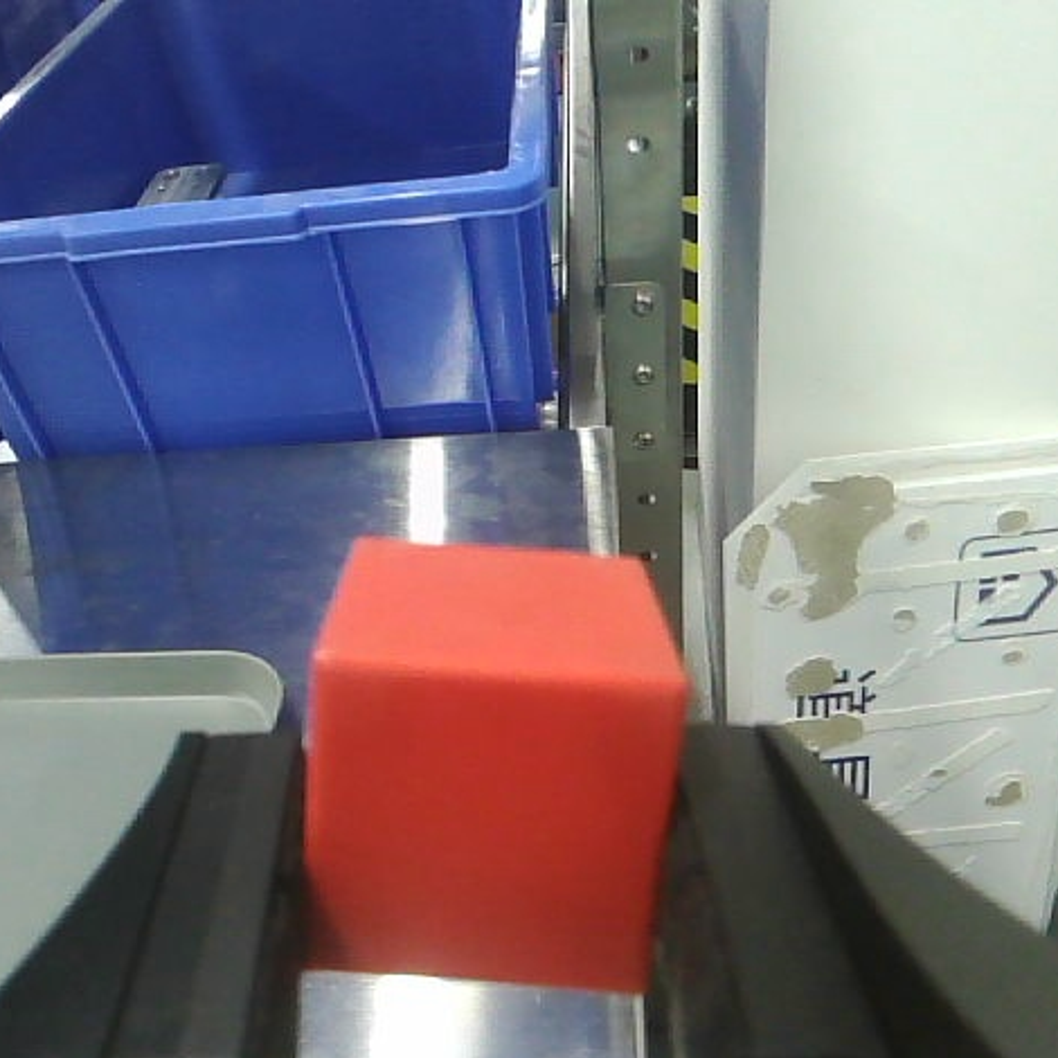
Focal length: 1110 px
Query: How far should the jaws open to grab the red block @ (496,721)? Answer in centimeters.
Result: about 3.2 cm
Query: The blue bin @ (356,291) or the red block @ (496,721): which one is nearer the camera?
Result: the red block
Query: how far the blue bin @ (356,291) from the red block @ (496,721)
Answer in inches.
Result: about 19.4 in
